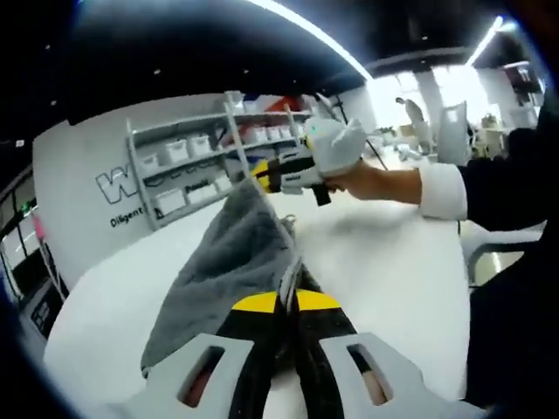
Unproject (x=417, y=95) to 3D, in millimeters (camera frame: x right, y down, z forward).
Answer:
(3914, -3255, 3477)

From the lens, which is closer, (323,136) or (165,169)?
(323,136)

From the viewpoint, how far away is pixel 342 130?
20.6cm

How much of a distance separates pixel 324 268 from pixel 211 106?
12.082 feet

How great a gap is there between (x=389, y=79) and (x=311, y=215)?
6046 millimetres

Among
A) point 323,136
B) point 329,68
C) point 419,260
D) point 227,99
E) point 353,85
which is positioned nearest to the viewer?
point 419,260

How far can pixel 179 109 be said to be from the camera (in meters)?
2.488

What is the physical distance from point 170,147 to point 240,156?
1.080 metres

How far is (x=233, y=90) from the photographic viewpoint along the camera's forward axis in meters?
3.273

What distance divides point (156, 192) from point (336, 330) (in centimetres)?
291.5

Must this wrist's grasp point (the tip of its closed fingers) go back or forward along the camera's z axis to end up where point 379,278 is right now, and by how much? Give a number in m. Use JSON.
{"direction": "forward", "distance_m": 0.039}

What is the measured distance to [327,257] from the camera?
234mm

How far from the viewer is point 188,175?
2667 millimetres

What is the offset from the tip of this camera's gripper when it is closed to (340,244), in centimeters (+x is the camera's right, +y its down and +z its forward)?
(8.6, 0.2, 13.0)

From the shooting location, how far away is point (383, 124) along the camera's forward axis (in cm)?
463.0

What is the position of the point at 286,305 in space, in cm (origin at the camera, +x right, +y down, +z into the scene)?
(0.3, 6.2, 10.6)

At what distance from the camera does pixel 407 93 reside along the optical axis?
3.685 m

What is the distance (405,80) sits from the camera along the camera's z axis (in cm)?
349.7

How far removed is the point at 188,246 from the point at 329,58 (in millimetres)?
4647

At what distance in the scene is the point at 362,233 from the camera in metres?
0.261

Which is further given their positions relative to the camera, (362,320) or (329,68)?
(329,68)

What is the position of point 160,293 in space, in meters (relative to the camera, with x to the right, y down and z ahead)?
(-0.208, 0.146, 0.240)

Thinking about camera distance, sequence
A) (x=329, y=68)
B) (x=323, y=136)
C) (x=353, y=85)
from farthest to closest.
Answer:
(x=353, y=85), (x=329, y=68), (x=323, y=136)

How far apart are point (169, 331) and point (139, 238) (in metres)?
2.708

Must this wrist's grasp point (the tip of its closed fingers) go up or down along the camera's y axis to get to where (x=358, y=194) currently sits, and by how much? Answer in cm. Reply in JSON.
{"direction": "up", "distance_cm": 7.3}

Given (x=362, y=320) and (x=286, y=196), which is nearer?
(x=362, y=320)

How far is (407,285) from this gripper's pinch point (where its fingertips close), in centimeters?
12.5
